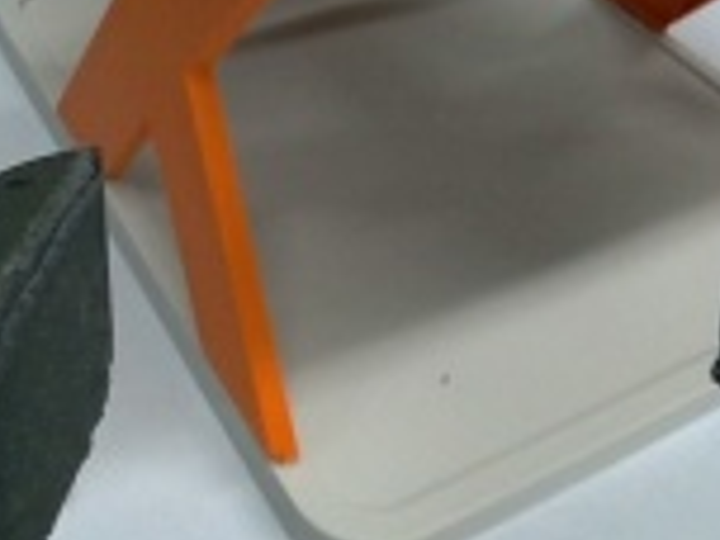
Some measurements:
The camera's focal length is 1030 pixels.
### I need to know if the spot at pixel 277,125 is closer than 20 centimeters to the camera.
No.

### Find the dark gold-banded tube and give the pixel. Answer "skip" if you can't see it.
skip

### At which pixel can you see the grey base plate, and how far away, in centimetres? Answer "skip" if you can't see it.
442,243, 30.9 centimeters

